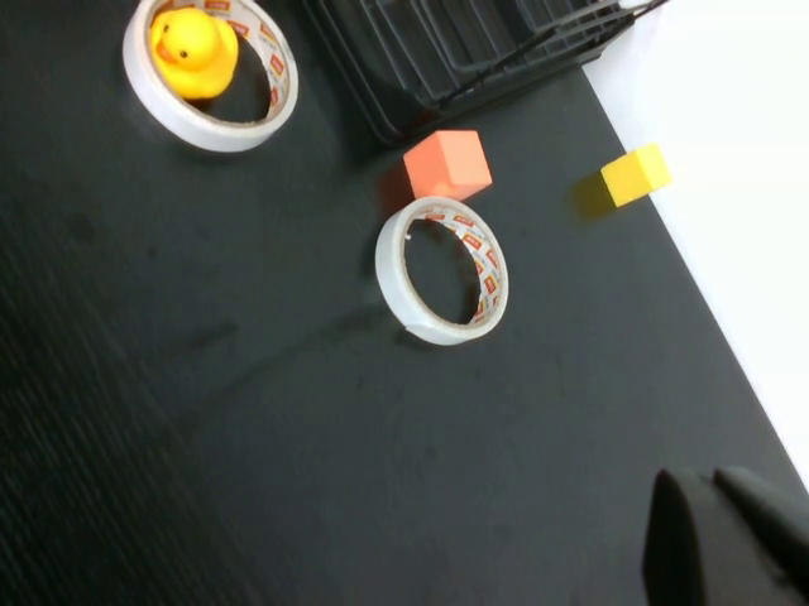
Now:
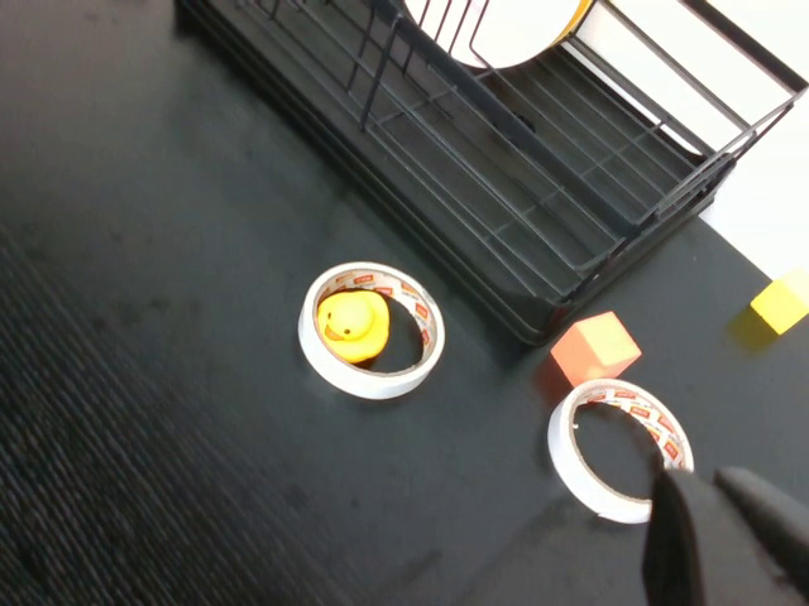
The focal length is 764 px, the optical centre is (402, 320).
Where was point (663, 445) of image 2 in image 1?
[484, 278]
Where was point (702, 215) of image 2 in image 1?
[585, 67]
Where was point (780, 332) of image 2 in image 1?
[618, 205]
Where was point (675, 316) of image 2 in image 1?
[531, 159]
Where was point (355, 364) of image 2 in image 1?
[185, 98]
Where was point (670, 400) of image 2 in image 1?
[503, 239]
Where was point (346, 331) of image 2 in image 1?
[183, 53]
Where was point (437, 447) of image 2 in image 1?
[259, 220]
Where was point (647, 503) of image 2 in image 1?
[455, 326]
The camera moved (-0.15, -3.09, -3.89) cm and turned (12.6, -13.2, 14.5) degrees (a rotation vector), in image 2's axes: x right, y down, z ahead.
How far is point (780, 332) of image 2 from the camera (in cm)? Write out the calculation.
Match in image 1: (618, 205)
Lens distortion: small
Corrected for the turn = (618, 205) rotated by (-12.6, 13.2, -14.5) degrees = (800, 292)
Shift in y = 292 - 332 = -40 px
Pixels from centre = 292 - 320 = -28 px
Depth = (focal length * move down - pixels from centre * move ahead) / shift = (764 * (-3.09) - (-28) * (-3.89)) / (-40) = (-2360.76 - 108.92) / (-40) = -2469.68 / (-40) = 61.7 cm
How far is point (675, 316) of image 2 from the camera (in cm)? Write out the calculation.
Match in image 1: (531, 159)
Lens distortion: small
Corrected for the turn = (531, 159) rotated by (-12.6, 13.2, -14.5) degrees = (689, 273)
Shift in y = 273 - 316 = -43 px
Pixels from centre = 273 - 320 = -47 px
Depth = (focal length * move down - pixels from centre * move ahead) / shift = (764 * (-3.09) - (-47) * (-3.89)) / (-43) = (-2360.76 - 182.83) / (-43) = -2543.59 / (-43) = 59.2 cm
